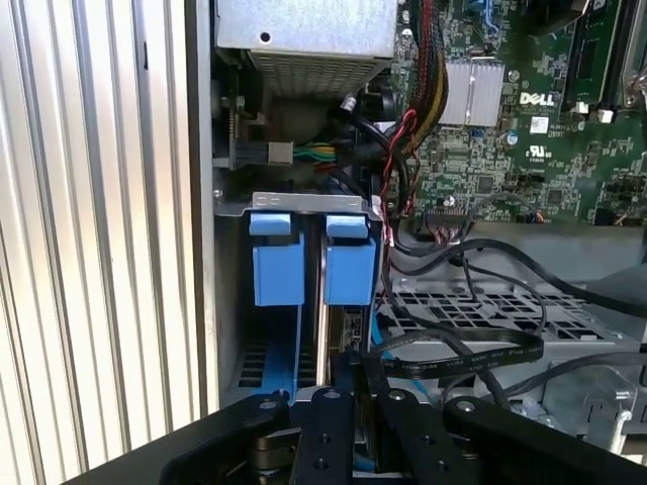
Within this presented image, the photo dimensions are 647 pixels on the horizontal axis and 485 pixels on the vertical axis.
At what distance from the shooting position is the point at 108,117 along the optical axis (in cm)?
29.4

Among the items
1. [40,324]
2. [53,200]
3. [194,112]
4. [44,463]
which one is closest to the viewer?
[194,112]

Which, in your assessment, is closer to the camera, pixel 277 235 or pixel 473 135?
pixel 277 235

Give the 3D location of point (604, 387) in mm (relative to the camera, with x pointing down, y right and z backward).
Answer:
(73, 148, -208)

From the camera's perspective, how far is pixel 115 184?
30.7 cm

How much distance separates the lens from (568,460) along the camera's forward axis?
77 millimetres

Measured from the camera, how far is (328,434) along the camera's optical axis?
87 mm

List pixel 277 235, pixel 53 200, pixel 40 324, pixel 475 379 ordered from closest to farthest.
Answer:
pixel 277 235 < pixel 475 379 < pixel 53 200 < pixel 40 324

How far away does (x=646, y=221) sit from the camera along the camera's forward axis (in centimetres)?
32.0

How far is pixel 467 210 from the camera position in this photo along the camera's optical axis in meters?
0.307

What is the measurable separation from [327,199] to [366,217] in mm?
18

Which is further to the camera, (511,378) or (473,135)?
(473,135)

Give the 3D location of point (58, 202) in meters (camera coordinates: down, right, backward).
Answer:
(-0.035, -0.204, -0.305)

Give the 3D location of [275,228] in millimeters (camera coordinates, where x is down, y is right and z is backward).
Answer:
(-8, -19, -159)

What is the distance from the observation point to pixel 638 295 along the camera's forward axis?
0.846ft

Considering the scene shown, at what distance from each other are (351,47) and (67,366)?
345mm

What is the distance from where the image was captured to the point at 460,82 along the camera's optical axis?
277 mm

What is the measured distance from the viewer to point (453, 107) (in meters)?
0.282

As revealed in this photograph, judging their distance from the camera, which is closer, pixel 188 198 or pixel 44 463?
pixel 188 198

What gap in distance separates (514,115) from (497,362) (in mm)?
200

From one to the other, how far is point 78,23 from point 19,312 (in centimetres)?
22.7

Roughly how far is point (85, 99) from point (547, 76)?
337 mm

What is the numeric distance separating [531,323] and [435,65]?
0.182 meters
